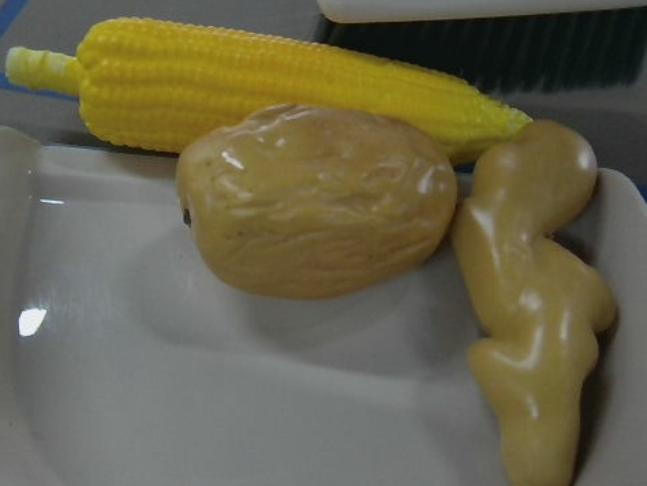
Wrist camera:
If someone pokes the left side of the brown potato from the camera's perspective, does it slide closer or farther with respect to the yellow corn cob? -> farther
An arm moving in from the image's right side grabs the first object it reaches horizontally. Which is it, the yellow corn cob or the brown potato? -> the brown potato
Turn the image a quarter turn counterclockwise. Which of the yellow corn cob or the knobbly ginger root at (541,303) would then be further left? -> the yellow corn cob
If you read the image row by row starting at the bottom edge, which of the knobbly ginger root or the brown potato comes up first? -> the knobbly ginger root
